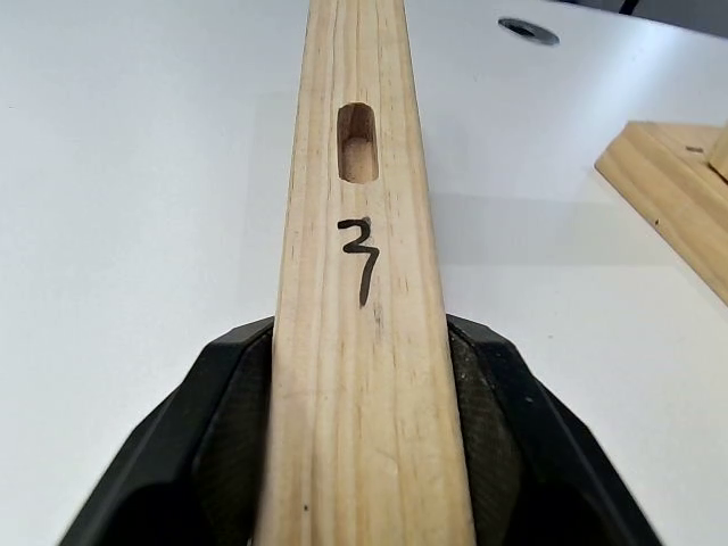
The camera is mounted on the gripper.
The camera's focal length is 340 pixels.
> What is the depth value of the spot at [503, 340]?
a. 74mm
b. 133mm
a.
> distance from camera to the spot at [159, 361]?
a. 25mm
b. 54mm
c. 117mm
c.
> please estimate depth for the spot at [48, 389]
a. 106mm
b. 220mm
a.
